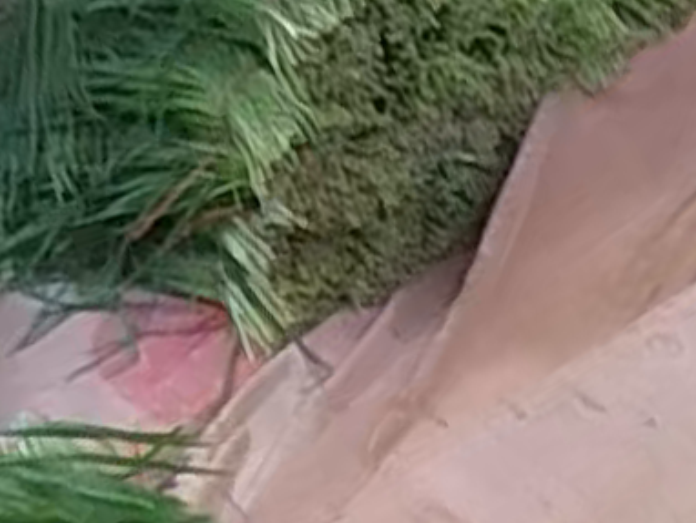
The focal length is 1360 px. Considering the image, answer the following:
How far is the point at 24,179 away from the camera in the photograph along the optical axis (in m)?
1.523

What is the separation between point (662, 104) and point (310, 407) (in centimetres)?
53.3

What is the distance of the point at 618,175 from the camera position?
150.1 cm

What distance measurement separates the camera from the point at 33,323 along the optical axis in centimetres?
146.5

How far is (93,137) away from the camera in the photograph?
1433mm

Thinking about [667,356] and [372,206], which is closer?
[667,356]

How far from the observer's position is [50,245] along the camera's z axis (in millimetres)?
1474

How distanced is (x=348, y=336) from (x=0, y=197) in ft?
1.471

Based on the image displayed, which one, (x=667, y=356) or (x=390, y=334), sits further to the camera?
(x=390, y=334)

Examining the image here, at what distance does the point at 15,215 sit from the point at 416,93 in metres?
0.496

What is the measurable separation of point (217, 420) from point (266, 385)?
0.186 feet

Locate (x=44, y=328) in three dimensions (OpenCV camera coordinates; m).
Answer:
(-0.316, 0.069, 1.468)

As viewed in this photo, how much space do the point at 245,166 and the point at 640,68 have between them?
446mm

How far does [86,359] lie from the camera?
4.527ft

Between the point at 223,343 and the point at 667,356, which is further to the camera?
the point at 223,343

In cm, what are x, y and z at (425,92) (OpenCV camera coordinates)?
(7.5, -16.5, 130.7)

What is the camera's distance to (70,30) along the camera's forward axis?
1.443m

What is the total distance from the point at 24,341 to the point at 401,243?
39.0 cm

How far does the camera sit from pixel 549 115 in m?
1.420

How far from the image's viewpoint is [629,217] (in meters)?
1.525

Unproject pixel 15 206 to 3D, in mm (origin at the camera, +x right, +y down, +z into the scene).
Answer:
(-364, -62, 1534)
